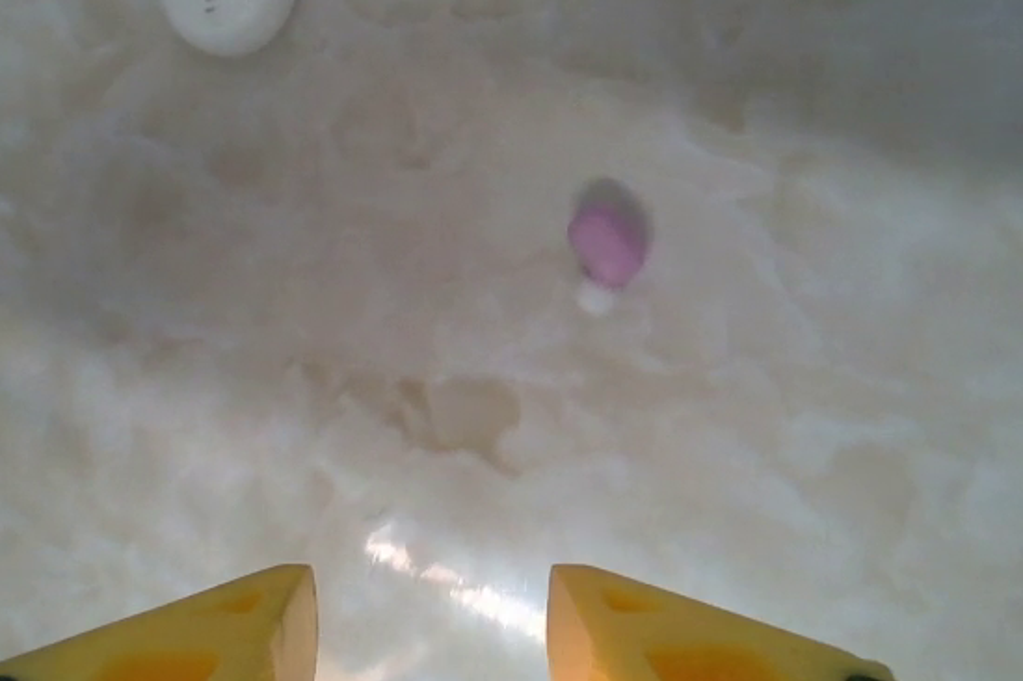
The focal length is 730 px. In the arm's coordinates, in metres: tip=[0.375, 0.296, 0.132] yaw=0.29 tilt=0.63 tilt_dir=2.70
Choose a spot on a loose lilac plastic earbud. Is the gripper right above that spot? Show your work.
Loose lilac plastic earbud: at (607, 239)
Going straight down, the gripper lands at: (636, 436)
Error right in the picture ≈ -0.004 m
Error up in the picture ≈ 0.051 m
Picture right, in the arm's axes = (cos(yaw), sin(yaw)) = (cos(0.29), sin(0.29)) = (0.958, 0.286)
Picture up, in the arm's axes = (-sin(yaw), cos(yaw)) = (-0.286, 0.958)
Move = error right · picture right + error up · picture up = -0.004 · (0.958, 0.286) + 0.051 · (-0.286, 0.958) = (-0.018, 0.048) m
Target = tip + move = (0.375, 0.296) + (-0.018, 0.048) = (0.357, 0.344) m
Length of the move = √((-0.018)² + 0.048²) = 0.051 m
Lined up (within 0.02 m)? 0.051 ≥ 0.02, so no
